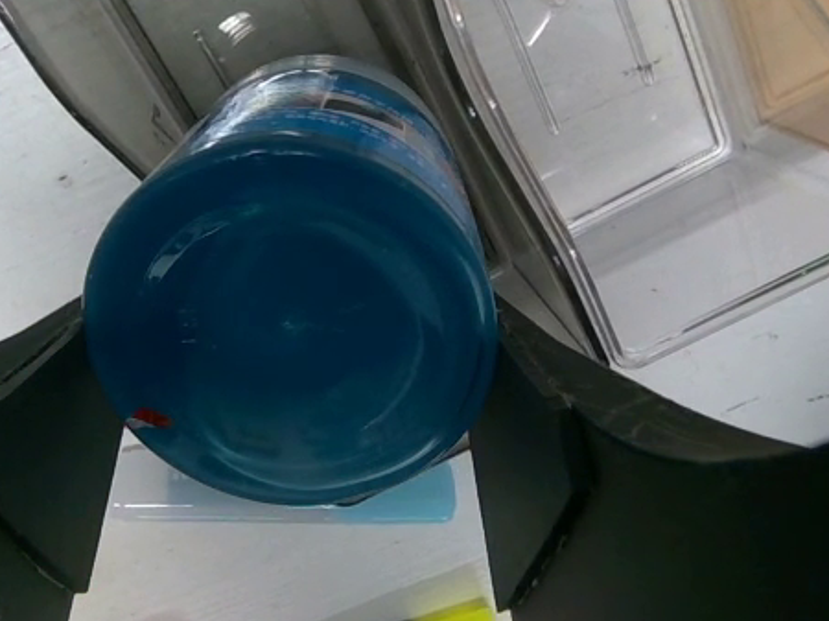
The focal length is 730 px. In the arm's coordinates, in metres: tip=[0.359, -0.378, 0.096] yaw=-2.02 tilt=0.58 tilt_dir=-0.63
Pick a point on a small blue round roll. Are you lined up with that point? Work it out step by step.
Small blue round roll: pixel (291, 301)
Going straight down, the gripper lands at: (297, 296)
Gap right in the picture: about -0.003 m
Gap up in the picture: about 0.016 m
Picture right, in the arm's axes = (cos(yaw), sin(yaw)) = (cos(-2.02), sin(-2.02)) = (-0.434, -0.901)
Picture up, in the arm's axes = (-sin(yaw), cos(yaw)) = (0.901, -0.434)
Move = gap right * picture right + gap up * picture up = -0.003 * (-0.434, -0.901) + 0.016 * (0.901, -0.434) = (0.016, -0.004) m
New position = tip + move = (0.359, -0.378) + (0.016, -0.004) = (0.375, -0.382) m
Distance to move = sqrt(0.016^2 + (-0.004)^2) = 0.016 m
Lined up (within 0.02 m)? 0.016 < 0.02, so yes
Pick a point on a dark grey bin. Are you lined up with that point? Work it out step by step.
Dark grey bin: pixel (45, 8)
Going straight down, the gripper lands at: (297, 296)
Gap right in the picture: about -0.052 m
Gap up in the picture: about 0.057 m
Picture right, in the arm's axes = (cos(yaw), sin(yaw)) = (cos(-2.02), sin(-2.02)) = (-0.434, -0.901)
Picture up, in the arm's axes = (-sin(yaw), cos(yaw)) = (0.901, -0.434)
Move = gap right * picture right + gap up * picture up = -0.052 * (-0.434, -0.901) + 0.057 * (0.901, -0.434) = (0.074, 0.022) m
New position = tip + move = (0.359, -0.378) + (0.074, 0.022) = (0.433, -0.356) m
Distance to move = sqrt(0.074^2 + 0.022^2) = 0.077 m
Lined up (within 0.02 m)? 0.077 >= 0.02, so no
